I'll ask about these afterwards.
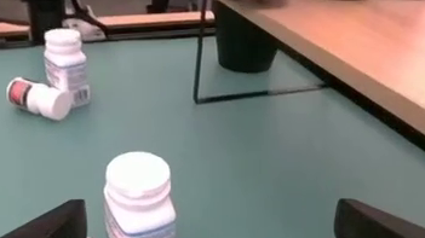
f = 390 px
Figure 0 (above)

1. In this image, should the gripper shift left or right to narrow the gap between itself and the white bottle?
Left.
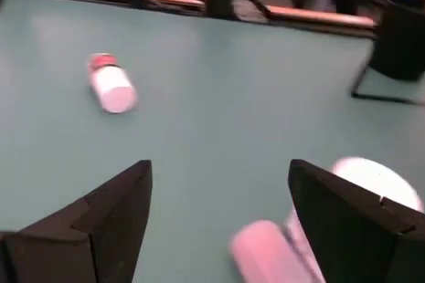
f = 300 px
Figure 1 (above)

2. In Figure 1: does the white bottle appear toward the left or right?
Left.
